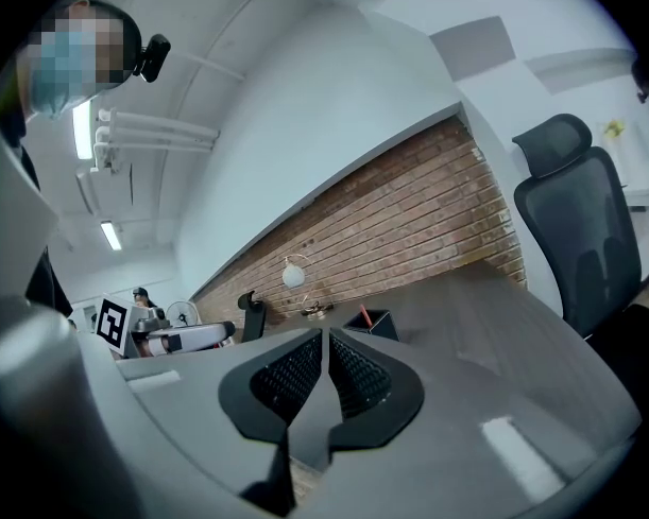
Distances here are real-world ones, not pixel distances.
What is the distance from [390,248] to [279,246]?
79.6cm

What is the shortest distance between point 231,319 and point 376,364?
8.071ft

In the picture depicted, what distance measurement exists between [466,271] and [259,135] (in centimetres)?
154.2

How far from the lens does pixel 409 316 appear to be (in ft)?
1.66

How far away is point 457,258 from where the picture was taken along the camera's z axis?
60.9 cm

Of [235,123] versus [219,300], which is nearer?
[235,123]

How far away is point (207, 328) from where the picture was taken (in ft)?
0.57

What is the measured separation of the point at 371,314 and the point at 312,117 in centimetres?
104.6

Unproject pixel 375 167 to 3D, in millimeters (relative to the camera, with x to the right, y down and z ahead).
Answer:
(265, -479, 738)

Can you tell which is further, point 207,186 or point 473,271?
point 207,186

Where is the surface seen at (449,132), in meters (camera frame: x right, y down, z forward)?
(0.595, -0.596, 0.510)

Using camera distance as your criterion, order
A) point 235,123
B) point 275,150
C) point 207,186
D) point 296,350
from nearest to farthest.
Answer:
point 296,350, point 275,150, point 235,123, point 207,186

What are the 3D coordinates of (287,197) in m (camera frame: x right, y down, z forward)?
(-0.230, -0.379, 0.933)

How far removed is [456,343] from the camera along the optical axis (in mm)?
292

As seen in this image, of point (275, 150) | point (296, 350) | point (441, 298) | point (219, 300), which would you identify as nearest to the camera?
point (296, 350)

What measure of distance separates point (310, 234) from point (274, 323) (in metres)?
0.95

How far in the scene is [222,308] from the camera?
2.10 m

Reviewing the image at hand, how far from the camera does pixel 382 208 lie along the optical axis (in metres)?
0.76

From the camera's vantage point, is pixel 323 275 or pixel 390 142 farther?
pixel 323 275

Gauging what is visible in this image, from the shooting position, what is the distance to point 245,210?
47.11 inches

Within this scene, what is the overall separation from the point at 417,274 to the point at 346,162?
645 millimetres

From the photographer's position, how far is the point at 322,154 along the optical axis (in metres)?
0.76

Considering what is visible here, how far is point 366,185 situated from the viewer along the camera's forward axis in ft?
2.56
